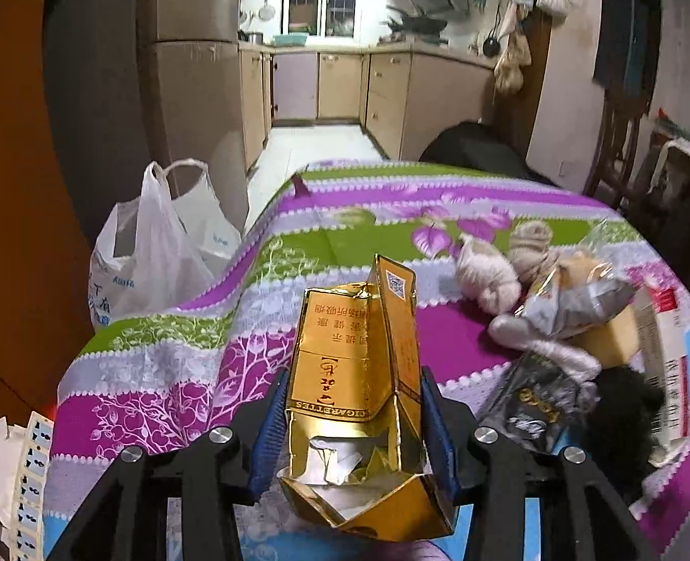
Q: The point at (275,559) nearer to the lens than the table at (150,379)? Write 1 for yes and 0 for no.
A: 1
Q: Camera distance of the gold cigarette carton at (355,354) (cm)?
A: The depth is 10.9 centimeters.
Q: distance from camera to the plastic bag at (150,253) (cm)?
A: Maybe 42.1 centimeters.
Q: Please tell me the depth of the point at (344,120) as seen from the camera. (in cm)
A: 274.0 centimeters.
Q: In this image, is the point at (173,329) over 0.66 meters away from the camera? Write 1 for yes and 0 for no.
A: 0
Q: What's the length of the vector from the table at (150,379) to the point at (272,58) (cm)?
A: They're about 294.0 centimeters apart.
